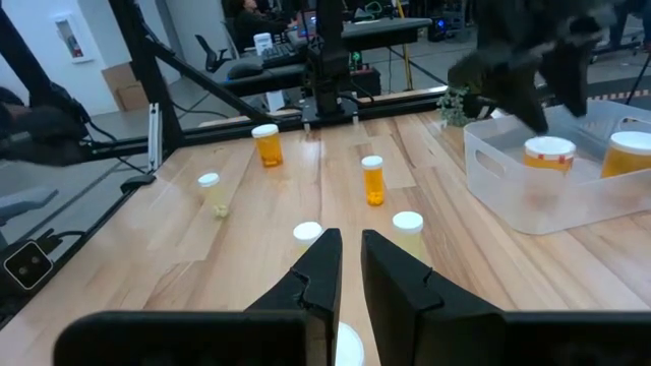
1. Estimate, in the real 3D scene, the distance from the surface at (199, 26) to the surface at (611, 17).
477.8 centimeters
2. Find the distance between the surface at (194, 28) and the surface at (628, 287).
494.1 centimeters
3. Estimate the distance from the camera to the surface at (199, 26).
427.3 centimeters
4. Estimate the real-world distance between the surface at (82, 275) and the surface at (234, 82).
56.6 centimeters
